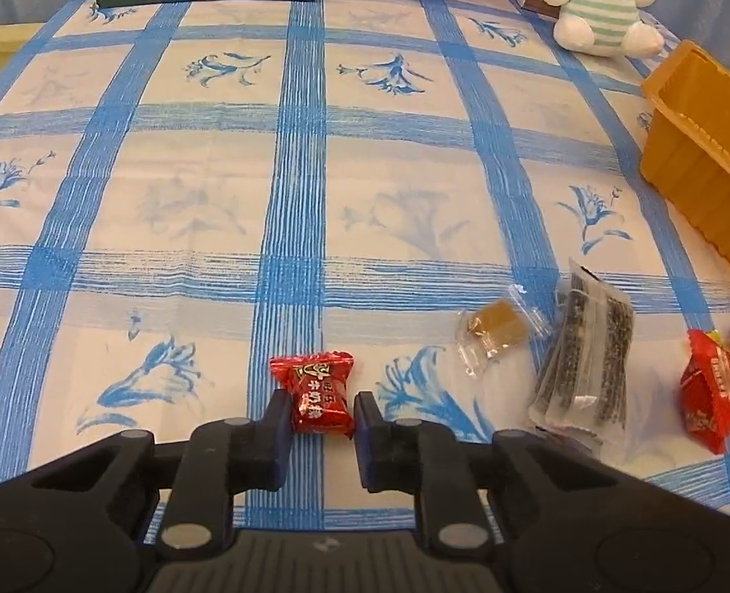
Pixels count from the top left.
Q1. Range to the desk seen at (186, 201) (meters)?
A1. ~0.217 m.

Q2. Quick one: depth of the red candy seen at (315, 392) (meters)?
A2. ~0.153 m.

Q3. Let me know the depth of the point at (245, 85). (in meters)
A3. ~0.270 m.

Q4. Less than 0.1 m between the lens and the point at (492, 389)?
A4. No.

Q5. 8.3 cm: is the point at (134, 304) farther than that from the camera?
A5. Yes.

